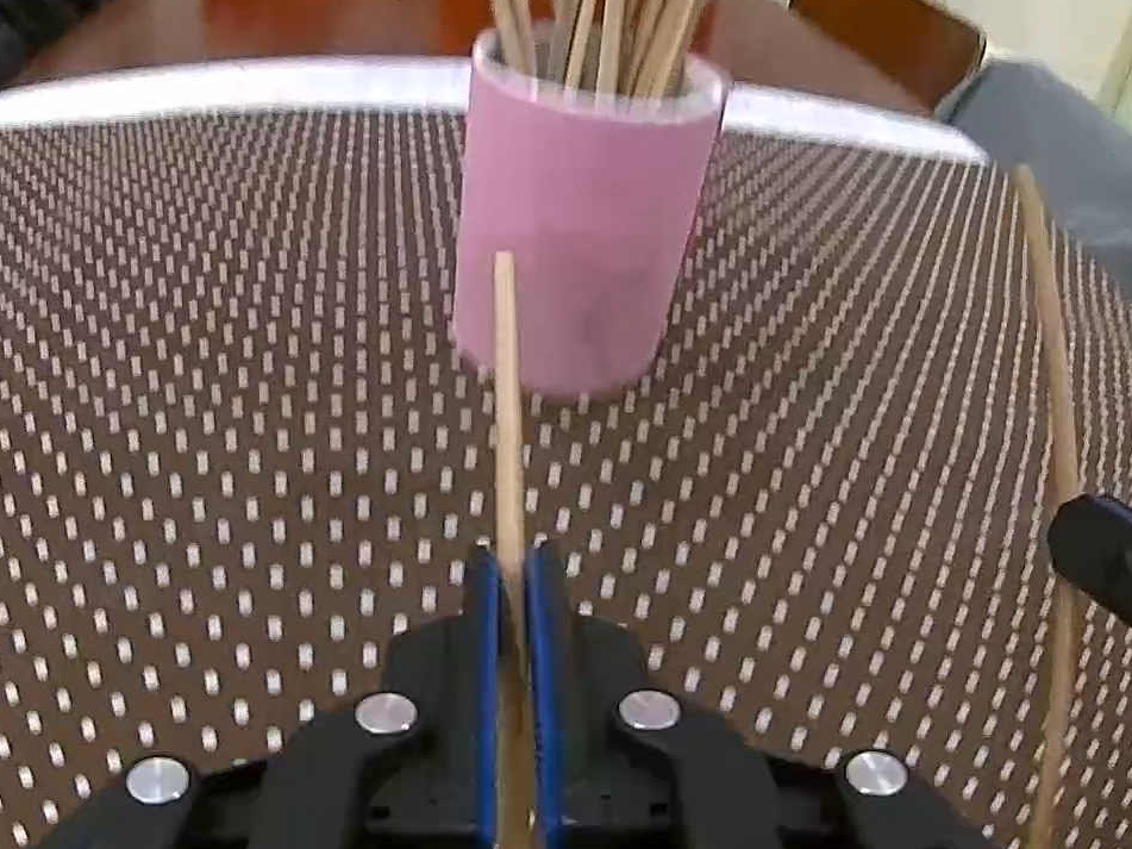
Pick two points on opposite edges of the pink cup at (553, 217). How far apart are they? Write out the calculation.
Real span ≈ 7.5 cm
Endpoints: (460, 206), (690, 235)
Span in the image = sqrt((690 - 460)^2 + (235 - 206)^2) = 232 px
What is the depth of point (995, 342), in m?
0.314
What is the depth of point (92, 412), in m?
0.229
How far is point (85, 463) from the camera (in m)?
0.214
